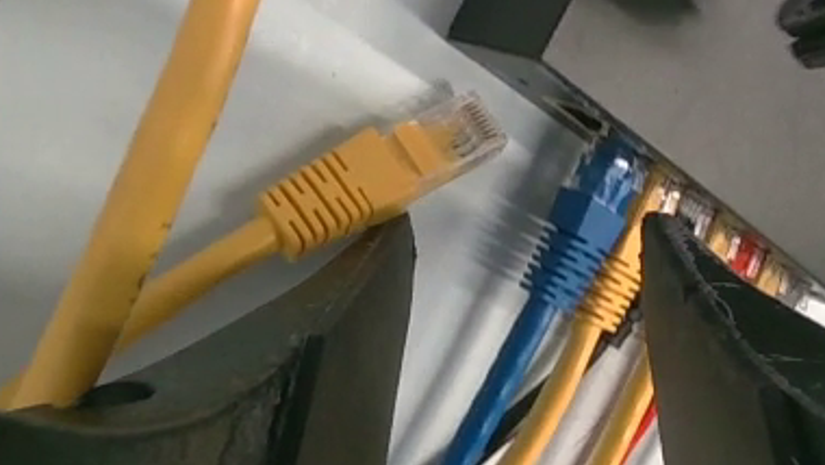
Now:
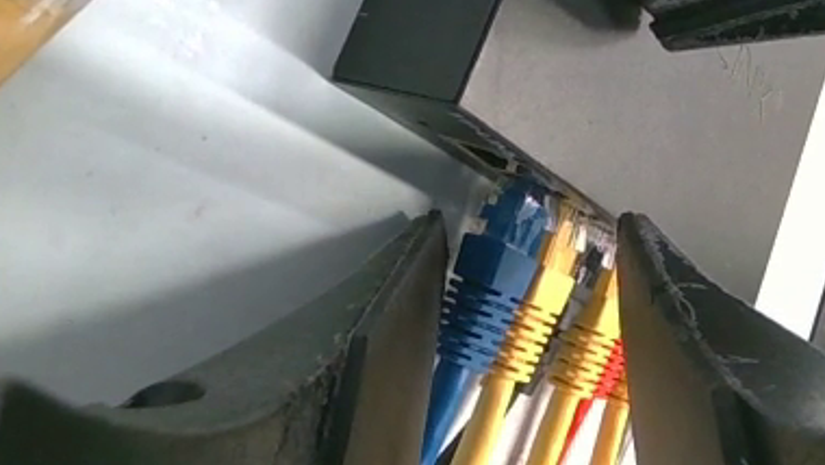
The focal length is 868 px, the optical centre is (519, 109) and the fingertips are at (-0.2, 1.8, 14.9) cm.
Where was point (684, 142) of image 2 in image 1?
[784, 127]
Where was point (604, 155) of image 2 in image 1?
[691, 127]
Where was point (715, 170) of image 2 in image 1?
[819, 160]
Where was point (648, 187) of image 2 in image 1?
[739, 169]
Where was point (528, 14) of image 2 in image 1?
out of view
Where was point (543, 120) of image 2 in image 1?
[627, 84]
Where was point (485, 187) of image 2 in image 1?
[583, 148]
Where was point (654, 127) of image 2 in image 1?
[749, 108]
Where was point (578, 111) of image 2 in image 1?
[664, 80]
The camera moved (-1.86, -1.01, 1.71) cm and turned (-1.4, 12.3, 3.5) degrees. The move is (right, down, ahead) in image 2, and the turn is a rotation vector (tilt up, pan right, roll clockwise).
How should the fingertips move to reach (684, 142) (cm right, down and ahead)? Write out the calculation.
Same point in image 1: (784, 127)
Lens distortion: small
Corrected for the turn = (784, 127) rotated by (1.4, -12.3, -3.5) degrees = (590, 95)
Disparity in x = 590 - 684 = -94 px
Pixels from centre = 590 - 519 = 71 px
Depth = (focal length × move right - pixels from centre × move ahead) / disparity = (868 × (-1.86) - 71 × 1.71) / (-94) = (-1614.48 - 121.41) / (-94) = -1735.89 / (-94) = 18.5 cm
Right of the camera = (x - centre x) × depth / focal length = (684 - 519) × 18.5 / 868 = 3.5 cm
Down from the camera = (y - centre y) × depth / focal length = (142 - 109) × 18.5 / 868 = 0.7 cm
From the fingertips = (right, down, depth) - fingertips = (3.5, 0.7, 18.5) - (-0.2, 1.8, 14.9) = (3.7, -1.1, 3.6) cm
If I closed now, would that point be between the fingertips? no
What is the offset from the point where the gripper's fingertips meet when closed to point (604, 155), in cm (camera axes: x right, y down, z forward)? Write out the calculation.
Same point in image 1: (691, 127)
Lens distortion: small
Corrected for the turn = (691, 127) rotated by (1.4, -12.3, -3.5) degrees = (503, 101)
Disparity in x = 503 - 604 = -101 px
Pixels from centre = 503 - 519 = -16 px
Depth = (focal length × move right - pixels from centre × move ahead) / disparity = (868 × (-1.86) - (-16) × 1.71) / (-101) = (-1614.48 - (-27.36)) / (-101) = -1587.12 / (-101) = 15.7 cm
Right of the camera = (x - centre x) × depth / focal length = (604 - 519) × 15.7 / 868 = 1.5 cm
Down from the camera = (y - centre y) × depth / focal length = (155 - 109) × 15.7 / 868 = 0.8 cm
From the fingertips = (right, down, depth) - fingertips = (1.5, 0.8, 15.7) - (-0.2, 1.8, 14.9) = (1.7, -1.0, 0.8) cm
If I closed now, would that point be between the fingertips? maybe
